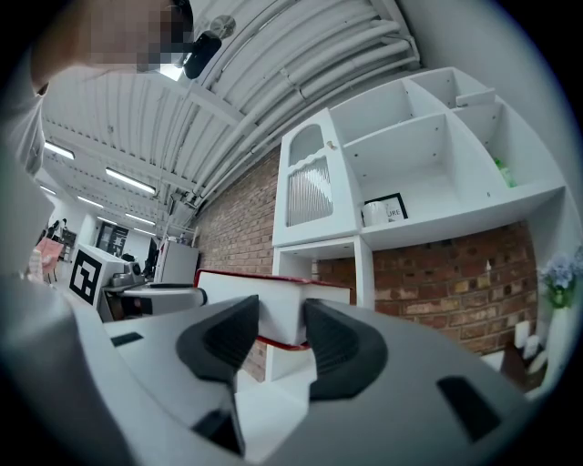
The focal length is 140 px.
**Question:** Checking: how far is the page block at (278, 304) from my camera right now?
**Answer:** ~3.8 in

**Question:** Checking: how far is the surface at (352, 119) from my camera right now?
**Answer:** ~20.9 in

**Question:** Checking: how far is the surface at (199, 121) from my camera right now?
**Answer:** ~51.6 in

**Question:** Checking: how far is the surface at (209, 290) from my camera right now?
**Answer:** ~5.5 in

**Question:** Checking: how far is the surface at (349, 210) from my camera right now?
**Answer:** ~13.0 in

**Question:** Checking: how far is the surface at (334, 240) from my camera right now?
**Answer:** ~14.0 in

